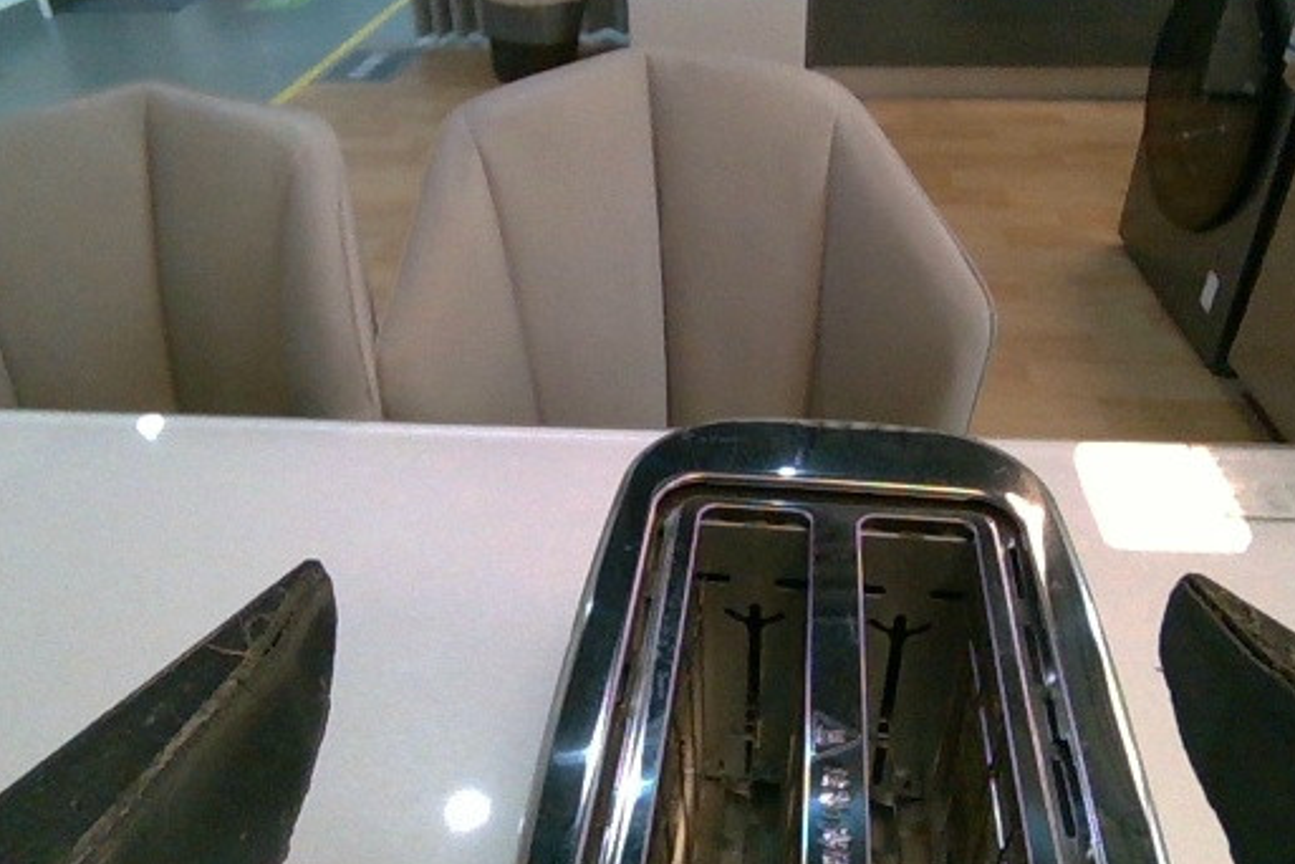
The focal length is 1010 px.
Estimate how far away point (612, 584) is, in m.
0.312
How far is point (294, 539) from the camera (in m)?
0.628
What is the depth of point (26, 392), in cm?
88.0
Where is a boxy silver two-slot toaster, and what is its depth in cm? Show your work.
Position in the image: (829, 733)
Endpoints: (559, 696), (1119, 696)
Apparent size = 1119 - 559 = 560 px
Physical size ~ 15.3 cm
Depth = focal length * physical size / apparent size = 1010 * 15.3 / 560 = 27.6 cm
